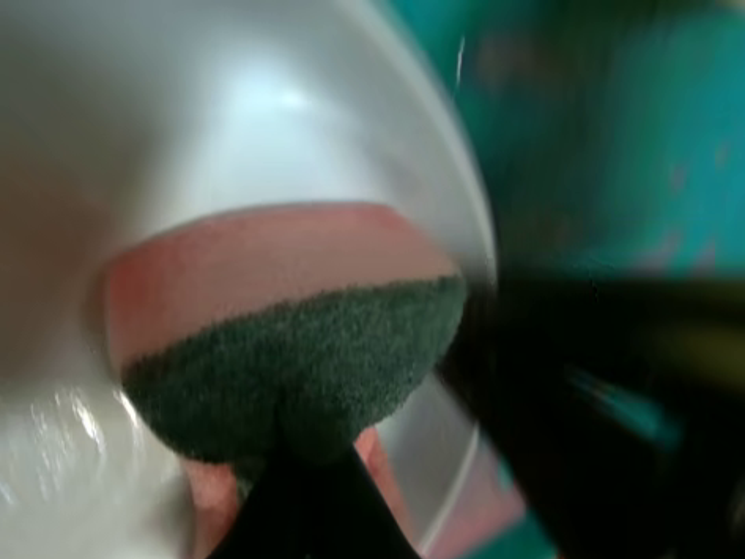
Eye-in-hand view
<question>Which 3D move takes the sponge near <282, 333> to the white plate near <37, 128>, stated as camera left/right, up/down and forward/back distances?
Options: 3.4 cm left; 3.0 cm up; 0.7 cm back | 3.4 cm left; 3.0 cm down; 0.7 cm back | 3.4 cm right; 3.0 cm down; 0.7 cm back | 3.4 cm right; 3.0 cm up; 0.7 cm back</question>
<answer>3.4 cm left; 3.0 cm up; 0.7 cm back</answer>
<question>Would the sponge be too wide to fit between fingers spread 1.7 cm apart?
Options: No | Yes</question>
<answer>Yes</answer>
